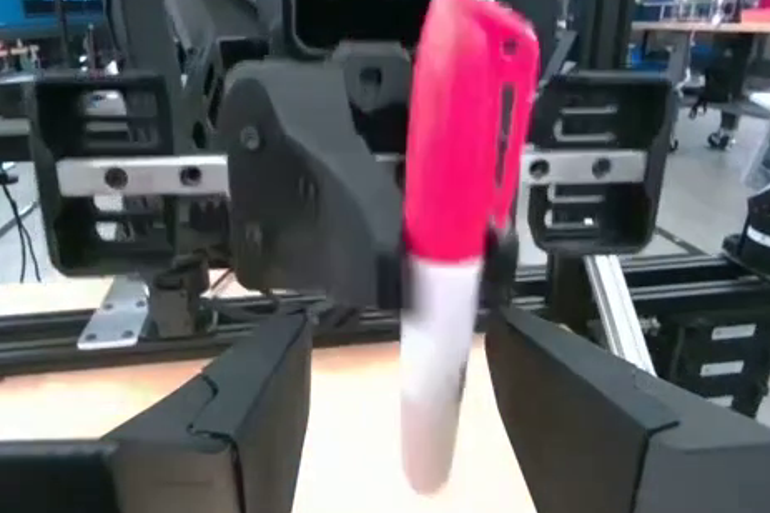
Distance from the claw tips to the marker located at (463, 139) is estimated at 52 mm.
